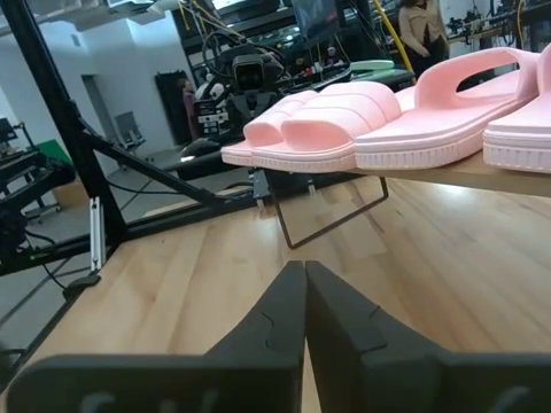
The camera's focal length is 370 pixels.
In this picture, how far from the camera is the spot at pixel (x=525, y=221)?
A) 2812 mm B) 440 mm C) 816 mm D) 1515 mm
B
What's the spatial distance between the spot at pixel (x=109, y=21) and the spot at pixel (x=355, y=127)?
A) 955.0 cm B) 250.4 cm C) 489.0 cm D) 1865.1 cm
C
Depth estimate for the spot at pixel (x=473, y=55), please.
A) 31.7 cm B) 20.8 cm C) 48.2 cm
A
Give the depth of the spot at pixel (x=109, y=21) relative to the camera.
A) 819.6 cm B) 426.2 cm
B
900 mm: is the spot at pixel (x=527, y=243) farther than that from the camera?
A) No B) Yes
A
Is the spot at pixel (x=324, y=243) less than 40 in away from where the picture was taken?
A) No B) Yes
B
